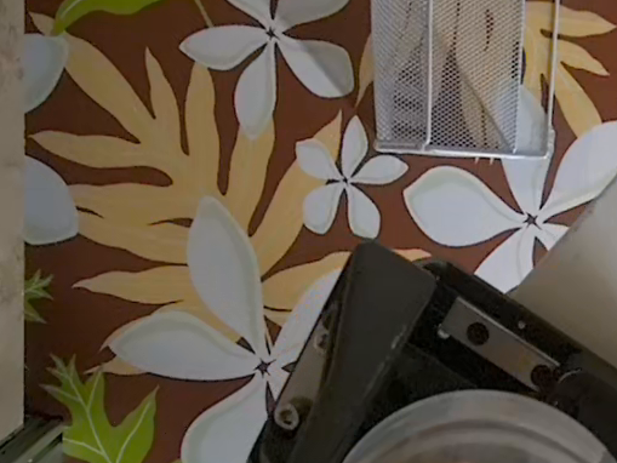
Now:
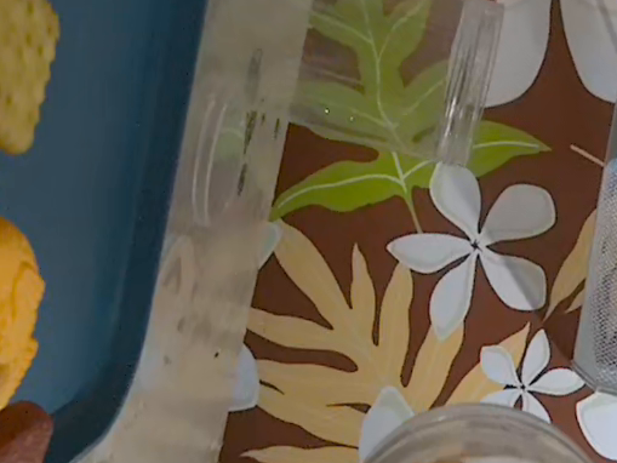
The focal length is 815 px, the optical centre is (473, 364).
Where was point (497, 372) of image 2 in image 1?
[316, 168]
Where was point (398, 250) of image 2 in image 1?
[191, 48]
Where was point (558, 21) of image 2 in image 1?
out of view
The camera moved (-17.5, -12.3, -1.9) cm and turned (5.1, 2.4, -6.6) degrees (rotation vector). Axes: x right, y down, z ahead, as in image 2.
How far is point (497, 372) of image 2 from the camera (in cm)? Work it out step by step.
Match in image 1: (316, 168)
Lens distortion: small, but non-square pixels can throw off triangulation
Depth by eye ≈ 74.5 cm
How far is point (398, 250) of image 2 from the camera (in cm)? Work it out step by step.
Match in image 1: (191, 48)
Lens distortion: small, but non-square pixels can throw off triangulation
Depth by eye ≈ 72.2 cm
